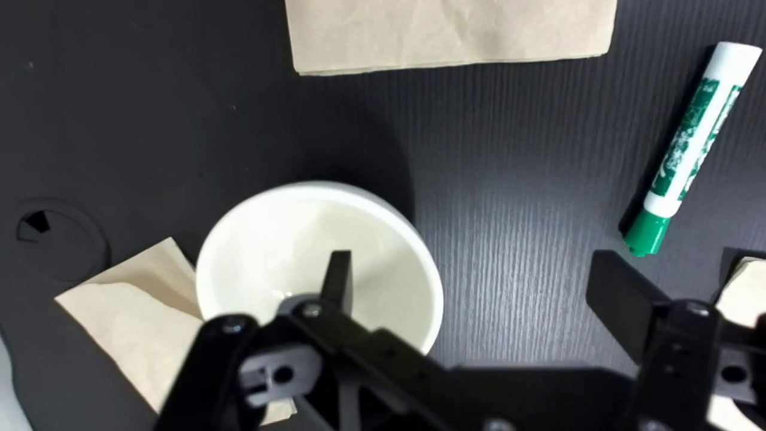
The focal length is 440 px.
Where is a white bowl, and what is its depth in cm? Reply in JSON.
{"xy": [272, 241], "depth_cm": 26.2}
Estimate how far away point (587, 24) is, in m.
0.223
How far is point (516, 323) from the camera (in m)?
0.301
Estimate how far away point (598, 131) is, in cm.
24.5
